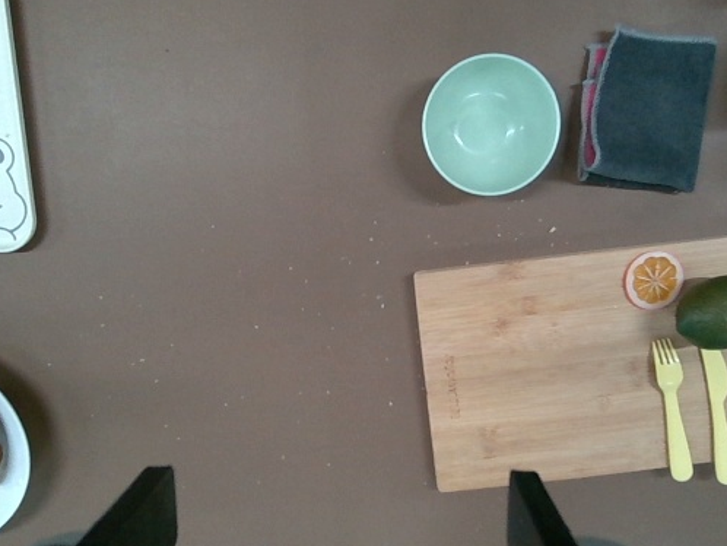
Query: How far off is the surface at column 247, row 438 from whoever took this picture?
Result: It's 0.608 meters away.
Query: Looking at this photo, would you say the surface at column 561, row 542 is nearer to the camera than the surface at column 349, row 301?
Result: Yes
Query: Check which of the surface at column 698, row 79 and the surface at column 320, row 448 is farther from the camera.
Result: That's the surface at column 320, row 448.
Query: How far does the surface at column 275, row 256 lie from the point of view of this shot?
Result: Roughly 0.573 meters.
Query: If I'm looking through this camera, how far away is the surface at column 40, row 170?
Result: The camera is 0.570 meters from the surface at column 40, row 170.
Query: Now find how far the surface at column 40, row 170 is from the surface at column 247, row 438.
Result: 0.344 meters
